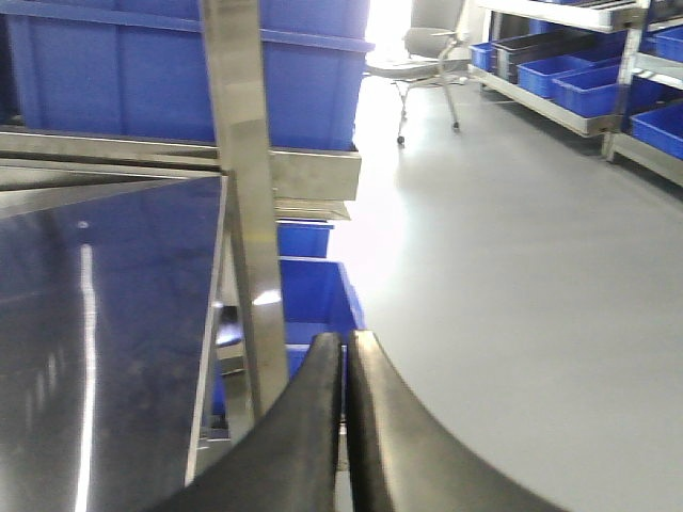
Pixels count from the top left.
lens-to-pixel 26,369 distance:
13.5 in.
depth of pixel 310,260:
49.4 in.
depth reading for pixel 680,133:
106.1 in.
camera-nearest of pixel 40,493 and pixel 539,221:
Pixel 40,493.
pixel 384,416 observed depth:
3.2 in.
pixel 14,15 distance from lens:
25.2 in.
